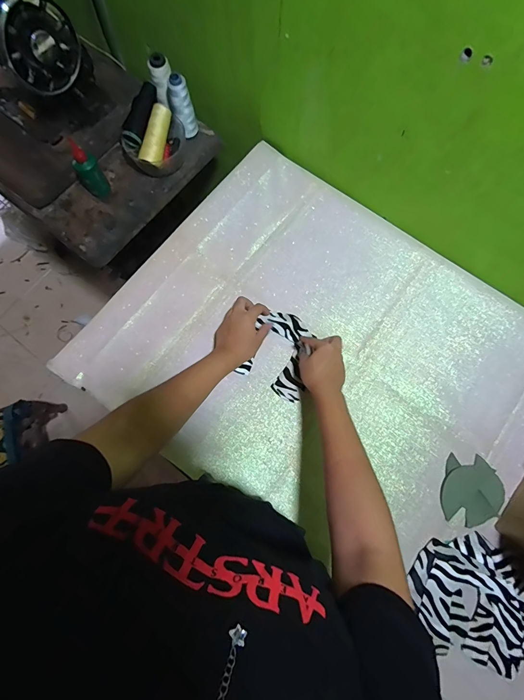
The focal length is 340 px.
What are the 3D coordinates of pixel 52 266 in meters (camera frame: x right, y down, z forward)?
(-0.913, -0.364, 1.465)

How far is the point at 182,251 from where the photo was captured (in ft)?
2.097

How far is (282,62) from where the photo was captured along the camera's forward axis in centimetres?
53.6

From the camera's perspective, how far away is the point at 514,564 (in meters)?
0.511

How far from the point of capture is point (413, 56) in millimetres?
421

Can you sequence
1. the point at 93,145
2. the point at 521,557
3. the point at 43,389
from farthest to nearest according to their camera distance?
the point at 43,389 > the point at 93,145 > the point at 521,557

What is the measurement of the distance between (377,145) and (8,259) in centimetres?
159.5

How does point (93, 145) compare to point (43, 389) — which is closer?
point (93, 145)

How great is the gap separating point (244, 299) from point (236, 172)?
11.61 inches

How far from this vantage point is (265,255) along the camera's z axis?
65.5 centimetres

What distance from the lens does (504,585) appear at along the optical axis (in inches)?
19.54

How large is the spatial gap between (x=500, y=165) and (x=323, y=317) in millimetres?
325

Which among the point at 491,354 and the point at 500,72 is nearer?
the point at 500,72

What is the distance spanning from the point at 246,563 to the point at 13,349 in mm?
1531

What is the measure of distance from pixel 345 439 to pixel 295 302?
290mm

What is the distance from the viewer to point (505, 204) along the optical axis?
483 mm

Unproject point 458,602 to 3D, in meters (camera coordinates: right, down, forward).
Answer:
(0.287, 0.368, 0.489)

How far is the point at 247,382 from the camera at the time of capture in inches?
23.21

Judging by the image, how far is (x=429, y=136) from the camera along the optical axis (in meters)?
0.480

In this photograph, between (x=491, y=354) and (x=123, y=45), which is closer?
(x=491, y=354)

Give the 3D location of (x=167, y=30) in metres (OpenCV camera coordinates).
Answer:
(-0.185, -0.623, 0.655)

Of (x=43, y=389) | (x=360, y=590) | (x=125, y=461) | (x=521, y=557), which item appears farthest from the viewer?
(x=43, y=389)

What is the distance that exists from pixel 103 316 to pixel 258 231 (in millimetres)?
335
